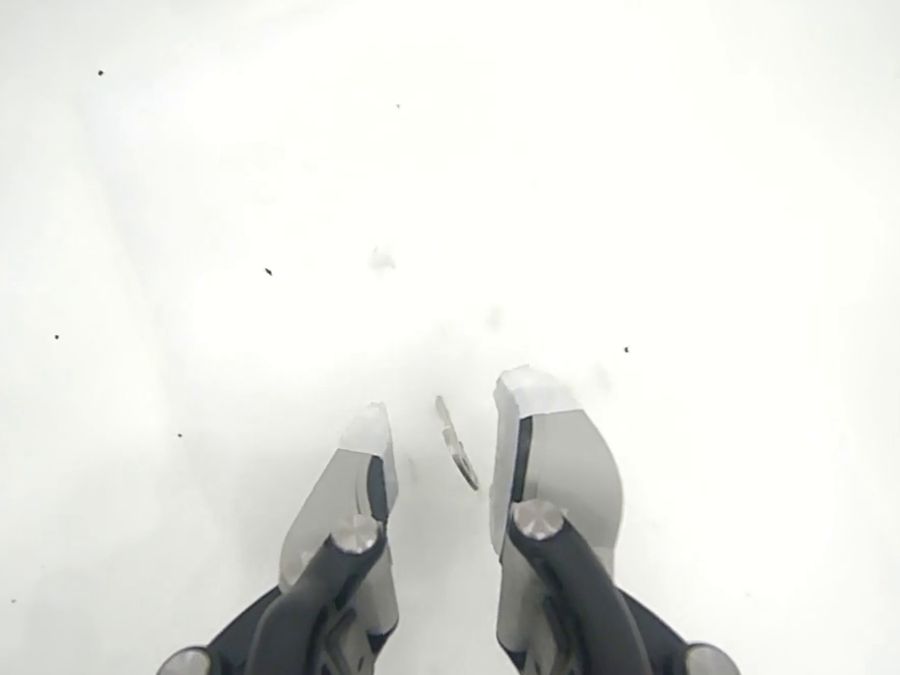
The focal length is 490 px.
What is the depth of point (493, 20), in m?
0.169
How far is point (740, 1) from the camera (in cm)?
17.5
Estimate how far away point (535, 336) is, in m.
0.158
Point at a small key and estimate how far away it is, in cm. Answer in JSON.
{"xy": [457, 446], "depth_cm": 15.1}
